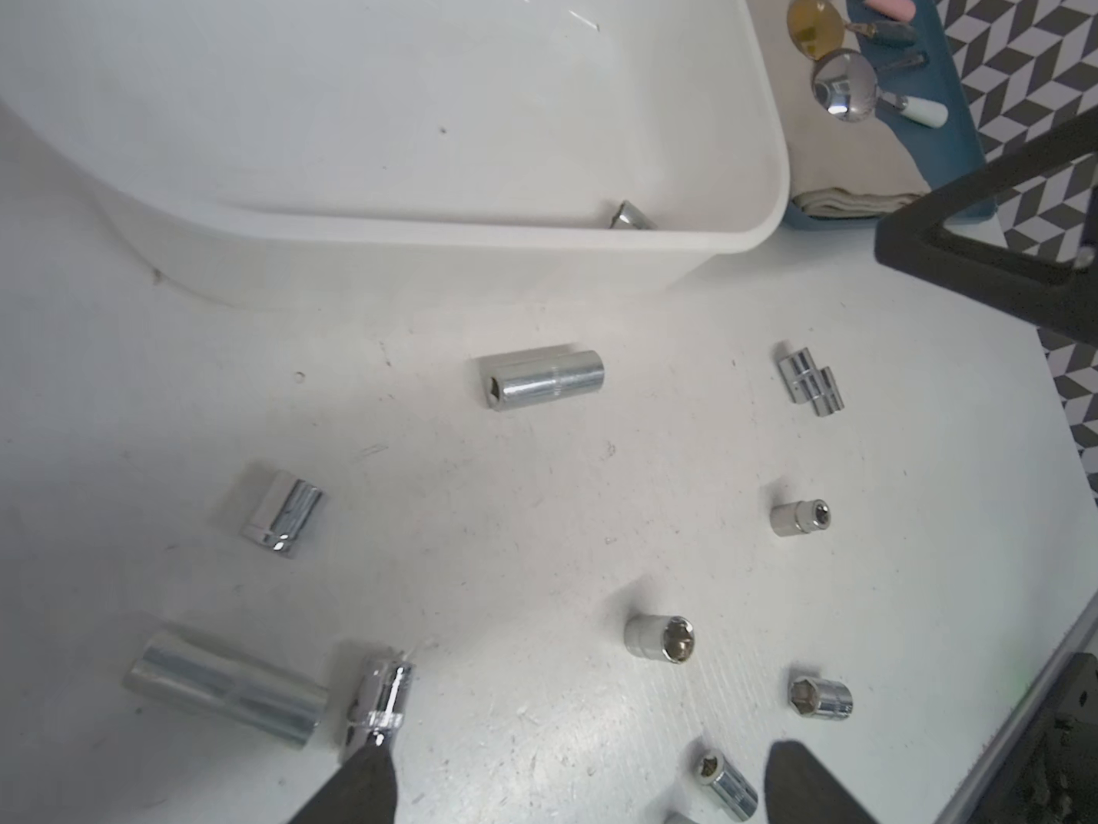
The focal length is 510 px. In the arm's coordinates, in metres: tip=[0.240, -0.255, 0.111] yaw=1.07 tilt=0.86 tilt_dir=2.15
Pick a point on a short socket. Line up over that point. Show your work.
Short socket: at (379, 701)
Spot straight below the gripper: (415, 681)
Gap right in the image ~ -0.014 m
Gap up in the image ~ -0.003 m
Image right, in the arm's axes = (cos(yaw), sin(yaw)) = (cos(1.07), sin(1.07)) = (0.480, 0.877)
Image up, in the arm's axes = (-sin(yaw), cos(yaw)) = (-0.877, 0.480)
Move = gap right * image right + gap up * image up = -0.014 * (0.480, 0.877) + (-0.003) * (-0.877, 0.480) = (-0.004, -0.014) m
New position = tip + move = (0.240, -0.255) + (-0.004, -0.014) = (0.236, -0.269) m
Length of the move = sqrt((-0.004)**2 + (-0.014)**2) = 0.015 m
Lined up to begin with (within 0.02 m)? 0.015 < 0.02, so yes
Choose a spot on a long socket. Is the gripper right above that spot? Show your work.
Long socket: at (225, 693)
Spot straight below the gripper: (415, 681)
Gap right in the image ~ -0.055 m
Gap up in the image ~ 0.002 m
Image right, in the arm's axes = (cos(yaw), sin(yaw)) = (cos(1.07), sin(1.07)) = (0.480, 0.877)
Image up, in the arm's axes = (-sin(yaw), cos(yaw)) = (-0.877, 0.480)
Move = gap right * image right + gap up * image up = -0.055 * (0.480, 0.877) + 0.002 * (-0.877, 0.480) = (-0.028, -0.047) m
New position = tip + move = (0.240, -0.255) + (-0.028, -0.047) = (0.212, -0.302) m
Length of the move = sqrt((-0.028)**2 + (-0.047)**2) = 0.055 m
Lined up (within 0.02 m)? 0.055 >= 0.02, so no
